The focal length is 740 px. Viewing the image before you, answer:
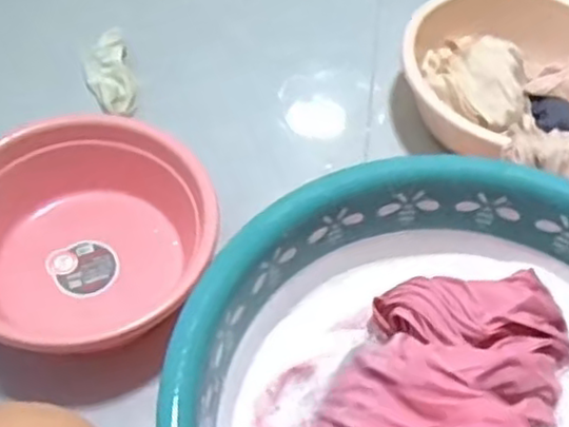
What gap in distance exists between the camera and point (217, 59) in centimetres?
114.3

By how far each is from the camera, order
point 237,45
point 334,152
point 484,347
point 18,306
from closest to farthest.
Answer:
point 484,347 → point 18,306 → point 334,152 → point 237,45

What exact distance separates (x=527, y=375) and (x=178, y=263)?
0.53m

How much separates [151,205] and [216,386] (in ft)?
1.66

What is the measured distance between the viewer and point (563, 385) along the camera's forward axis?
507 mm

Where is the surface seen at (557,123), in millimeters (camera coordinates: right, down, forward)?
(356, -117, 977)

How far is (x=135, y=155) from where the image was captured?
0.92m

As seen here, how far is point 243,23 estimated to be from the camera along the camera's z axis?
1.20 meters

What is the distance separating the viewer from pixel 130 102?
3.417ft

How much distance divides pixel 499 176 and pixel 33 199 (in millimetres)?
565

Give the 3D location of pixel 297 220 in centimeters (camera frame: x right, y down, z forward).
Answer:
(0.9, 0.5, 50.4)

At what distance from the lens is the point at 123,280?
2.917 ft

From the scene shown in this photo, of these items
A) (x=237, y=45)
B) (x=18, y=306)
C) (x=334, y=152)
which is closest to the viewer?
(x=18, y=306)

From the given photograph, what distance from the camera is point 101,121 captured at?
2.929 feet

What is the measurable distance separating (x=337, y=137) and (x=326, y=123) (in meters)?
0.03

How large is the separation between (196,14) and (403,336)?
86.5 centimetres

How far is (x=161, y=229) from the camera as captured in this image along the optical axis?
0.92 m

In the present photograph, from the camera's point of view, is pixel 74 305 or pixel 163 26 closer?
pixel 74 305

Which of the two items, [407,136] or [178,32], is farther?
[178,32]

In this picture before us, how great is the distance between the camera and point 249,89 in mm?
1113

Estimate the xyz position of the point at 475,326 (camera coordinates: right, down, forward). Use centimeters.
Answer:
(12.4, 7.3, 48.4)

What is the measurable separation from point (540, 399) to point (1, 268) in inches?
23.56

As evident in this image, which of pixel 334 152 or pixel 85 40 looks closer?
pixel 334 152
